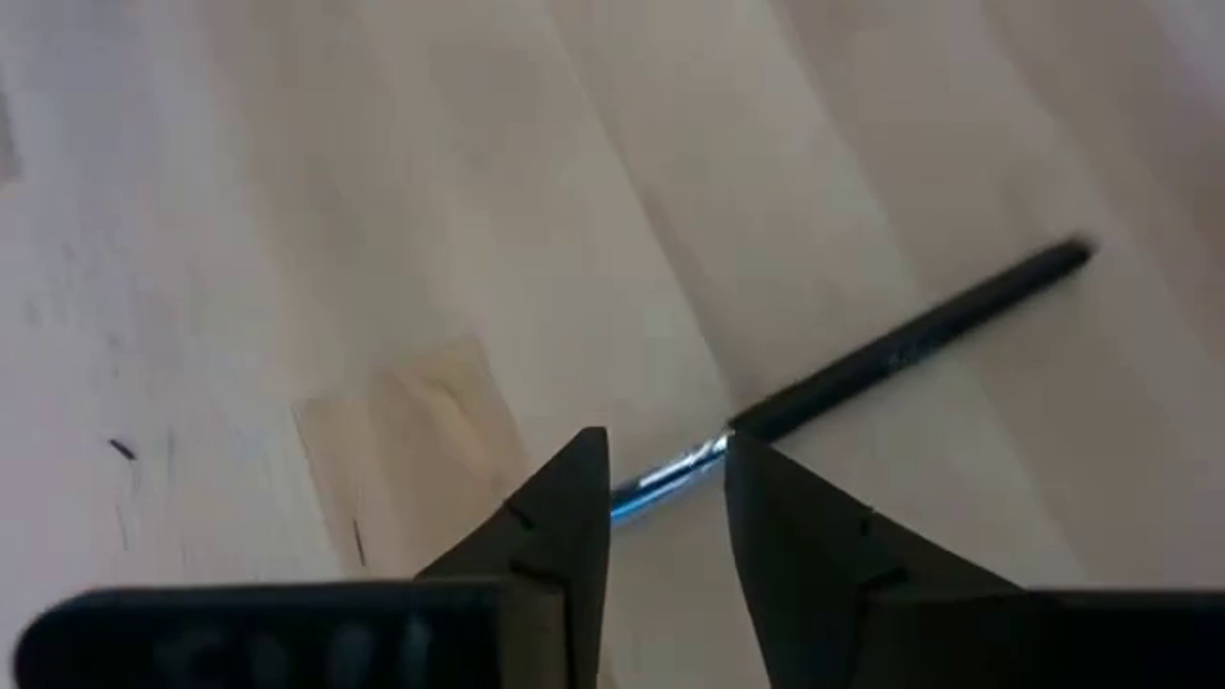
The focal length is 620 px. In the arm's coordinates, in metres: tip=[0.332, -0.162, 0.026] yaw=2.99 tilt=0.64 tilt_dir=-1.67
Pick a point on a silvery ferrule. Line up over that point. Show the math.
Silvery ferrule: at (668, 475)
Where the gripper would land: (671, 468)
Offset right in the image ≈ -0.001 m
Offset up in the image ≈ -0.001 m
Image right, in the arm's axes = (cos(yaw), sin(yaw)) = (cos(2.99), sin(2.99)) = (-0.989, 0.151)
Image up, in the arm's axes = (-sin(yaw), cos(yaw)) = (-0.151, -0.989)
Move = offset right · image right + offset up · image up = -0.001 · (-0.989, 0.151) + (-0.001) · (-0.151, -0.989) = (0.001, 0.001) m
Goal = tip + move = (0.332, -0.162) + (0.001, 0.001) = (0.333, -0.161) m
Distance to move = √(0.001² + 0.001²) = 0.001 m
Lined up before moving (within 0.02 m)? 0.001 < 0.02, so yes
